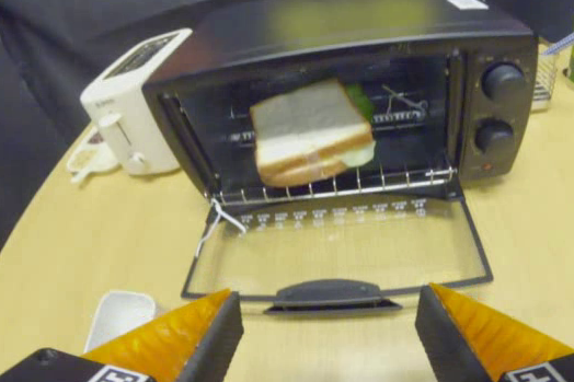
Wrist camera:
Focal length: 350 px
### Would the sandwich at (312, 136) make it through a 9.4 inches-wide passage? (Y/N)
Y.

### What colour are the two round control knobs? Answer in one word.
Black

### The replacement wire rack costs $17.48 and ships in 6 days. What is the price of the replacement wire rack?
The replacement wire rack costs $17.48.

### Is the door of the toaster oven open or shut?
Open

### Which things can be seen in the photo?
A toaster oven with a sandwich in it, a white pop-up toaster, a small white dish and a gripper's orange and black fingers are in view on or above a table.

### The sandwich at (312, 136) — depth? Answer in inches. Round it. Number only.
12

